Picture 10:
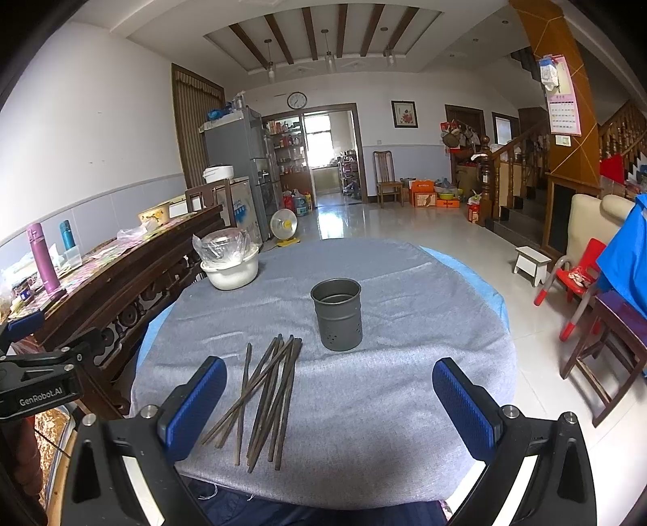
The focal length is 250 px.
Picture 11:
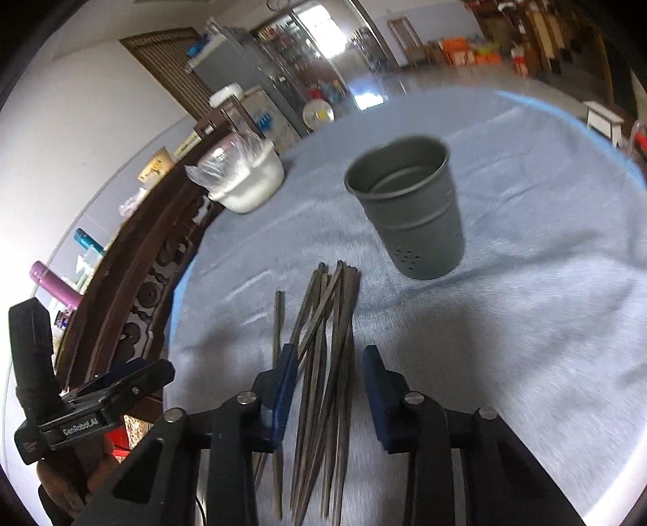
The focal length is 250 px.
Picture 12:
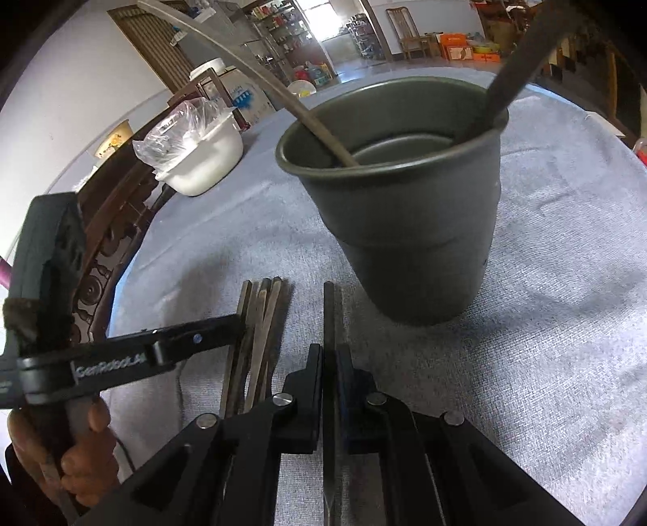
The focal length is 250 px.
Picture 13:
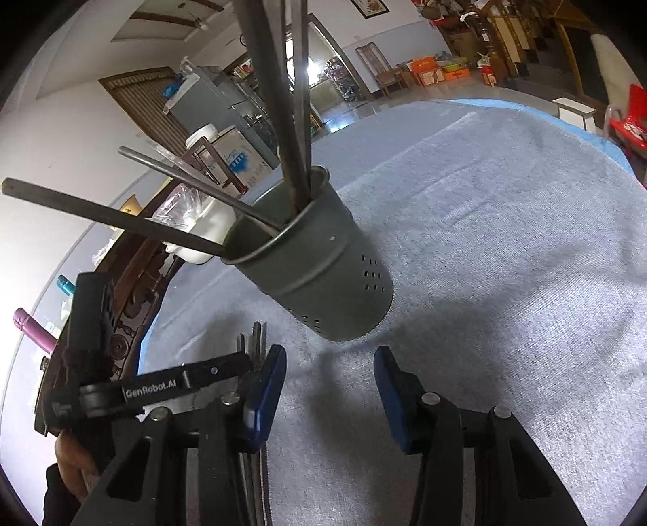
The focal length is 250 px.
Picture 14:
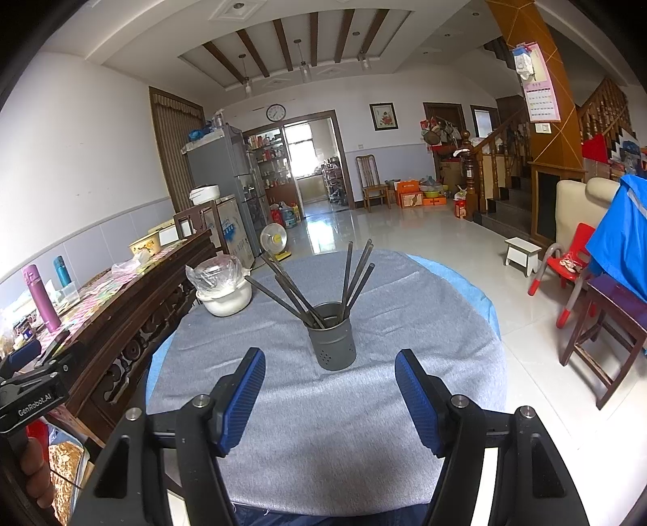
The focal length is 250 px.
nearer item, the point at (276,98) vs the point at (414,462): point at (414,462)
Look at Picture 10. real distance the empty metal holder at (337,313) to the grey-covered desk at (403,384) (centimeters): 14.4
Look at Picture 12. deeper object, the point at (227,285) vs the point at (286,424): point at (227,285)
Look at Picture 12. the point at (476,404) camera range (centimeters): 9.0
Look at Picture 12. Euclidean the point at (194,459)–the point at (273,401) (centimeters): 3.4
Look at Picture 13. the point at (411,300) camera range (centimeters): 16.3
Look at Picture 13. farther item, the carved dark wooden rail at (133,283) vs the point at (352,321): carved dark wooden rail at (133,283)
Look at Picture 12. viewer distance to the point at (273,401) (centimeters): 7.5
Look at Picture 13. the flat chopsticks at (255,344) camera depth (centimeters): 22.8
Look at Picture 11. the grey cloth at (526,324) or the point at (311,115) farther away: point at (311,115)
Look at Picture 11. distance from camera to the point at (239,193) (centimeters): 44.6
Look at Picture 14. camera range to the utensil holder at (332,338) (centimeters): 39.0
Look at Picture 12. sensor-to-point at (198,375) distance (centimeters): 16.7
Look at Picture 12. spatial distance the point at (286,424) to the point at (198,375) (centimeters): 13.6
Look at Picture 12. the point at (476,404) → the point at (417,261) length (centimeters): 7.4
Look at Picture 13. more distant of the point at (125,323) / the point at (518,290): point at (125,323)
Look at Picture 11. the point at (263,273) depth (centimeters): 33.5
